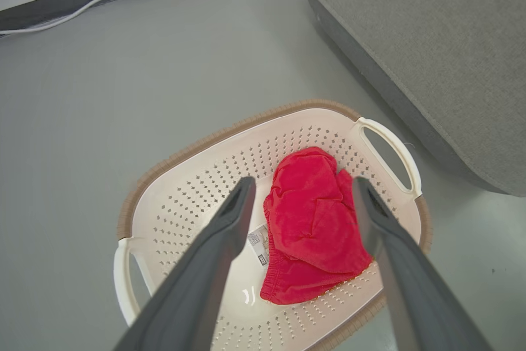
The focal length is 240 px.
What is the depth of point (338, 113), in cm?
28.3
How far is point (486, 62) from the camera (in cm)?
23.6
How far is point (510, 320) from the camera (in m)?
0.353
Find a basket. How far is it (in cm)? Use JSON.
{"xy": [263, 329], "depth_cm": 28.0}
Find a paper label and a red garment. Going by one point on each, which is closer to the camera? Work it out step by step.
Paper label: pixel (257, 236), depth ≈ 34.3 cm
Red garment: pixel (319, 257), depth ≈ 28.5 cm
Comparison: 28.5 < 34.3
Closer: red garment
